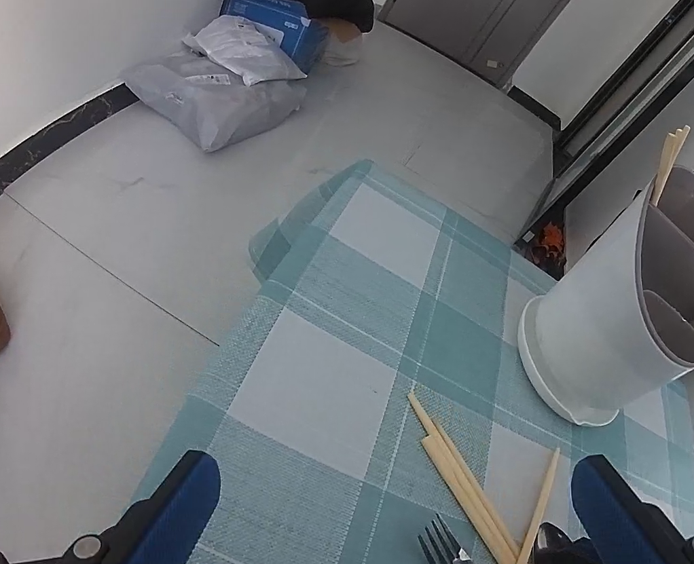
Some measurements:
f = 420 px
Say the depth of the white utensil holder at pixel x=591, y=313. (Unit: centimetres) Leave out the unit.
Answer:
22.4
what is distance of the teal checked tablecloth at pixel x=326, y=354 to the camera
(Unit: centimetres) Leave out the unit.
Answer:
22.5
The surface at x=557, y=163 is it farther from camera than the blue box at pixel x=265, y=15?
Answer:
Yes
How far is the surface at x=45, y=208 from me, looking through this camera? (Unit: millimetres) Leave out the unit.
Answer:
678
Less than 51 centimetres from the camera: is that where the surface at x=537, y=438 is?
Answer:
Yes
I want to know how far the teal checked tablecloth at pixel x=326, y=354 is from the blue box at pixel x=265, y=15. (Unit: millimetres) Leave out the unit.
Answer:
1144
